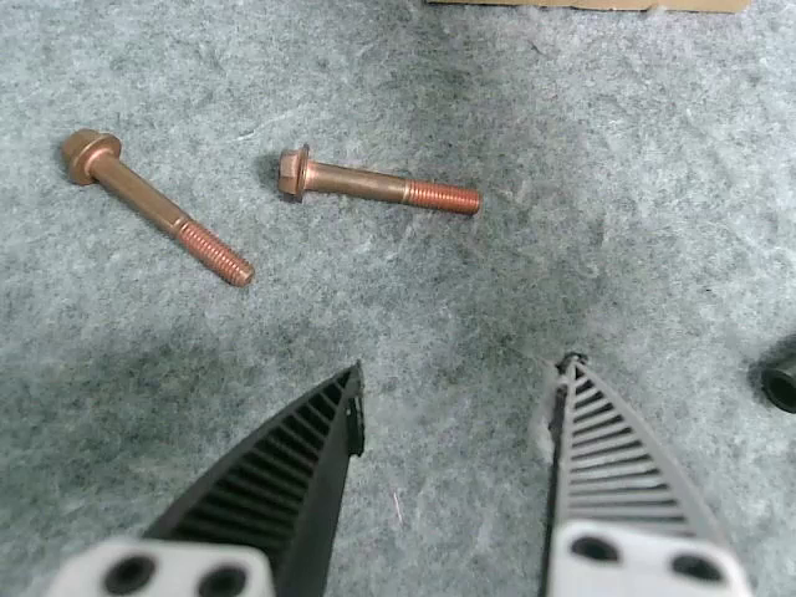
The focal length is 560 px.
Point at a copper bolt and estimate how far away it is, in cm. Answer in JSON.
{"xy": [90, 152], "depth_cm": 19.3}
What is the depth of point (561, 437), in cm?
10.1
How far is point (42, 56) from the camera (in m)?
0.216
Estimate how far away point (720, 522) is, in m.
0.194
